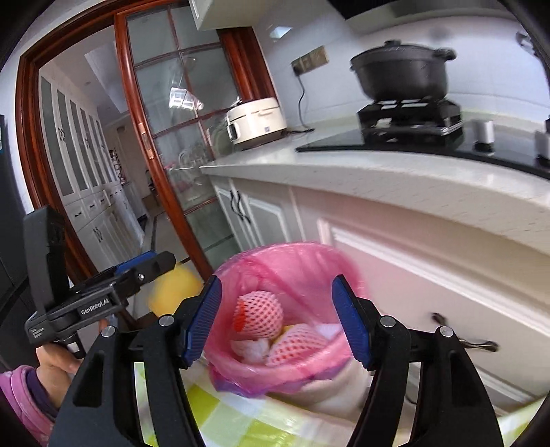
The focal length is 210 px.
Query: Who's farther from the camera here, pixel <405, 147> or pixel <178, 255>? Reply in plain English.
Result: Pixel <178, 255> is further away.
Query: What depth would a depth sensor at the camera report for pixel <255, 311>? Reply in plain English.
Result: The camera is 31.8 cm from pixel <255, 311>.
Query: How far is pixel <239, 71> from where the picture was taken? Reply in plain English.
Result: Close to 106.7 cm.
